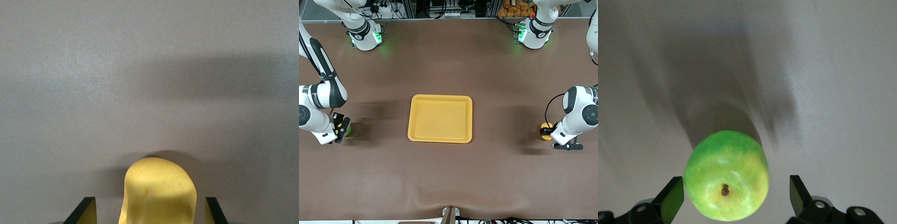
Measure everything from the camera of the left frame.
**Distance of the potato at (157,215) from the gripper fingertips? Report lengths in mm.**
About 11 mm.

